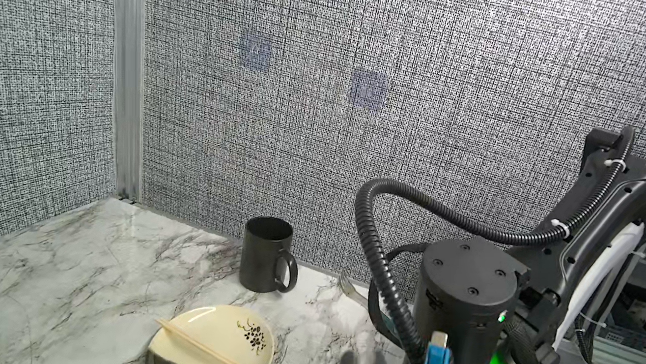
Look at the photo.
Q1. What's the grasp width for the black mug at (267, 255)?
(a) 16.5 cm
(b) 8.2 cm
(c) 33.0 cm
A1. (b)

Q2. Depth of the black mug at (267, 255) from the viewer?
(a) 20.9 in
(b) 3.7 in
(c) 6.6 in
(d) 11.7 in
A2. (a)

